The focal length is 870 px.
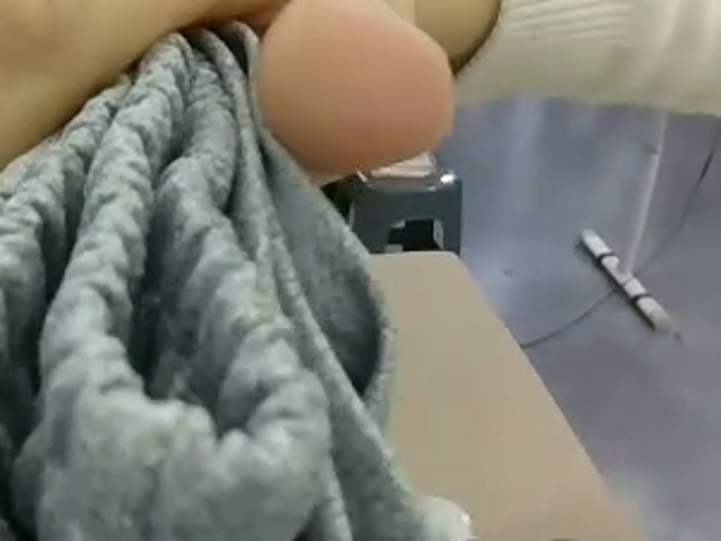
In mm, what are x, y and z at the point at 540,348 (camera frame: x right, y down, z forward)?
(480, 208, 2278)

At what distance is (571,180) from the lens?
3.153 metres

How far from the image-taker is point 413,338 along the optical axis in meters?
0.807

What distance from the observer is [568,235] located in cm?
279.7

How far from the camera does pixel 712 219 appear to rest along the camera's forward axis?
2978mm

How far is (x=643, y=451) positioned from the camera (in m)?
1.962

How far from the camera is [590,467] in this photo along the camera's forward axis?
26.52 inches

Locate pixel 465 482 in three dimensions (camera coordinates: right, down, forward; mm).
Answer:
(84, 162, 655)

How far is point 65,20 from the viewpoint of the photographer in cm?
11.2

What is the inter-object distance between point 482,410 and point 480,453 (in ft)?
0.174

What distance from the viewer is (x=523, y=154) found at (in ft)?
10.969

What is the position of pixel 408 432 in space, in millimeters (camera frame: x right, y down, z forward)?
(41, 131, 699)

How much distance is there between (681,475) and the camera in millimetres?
1894
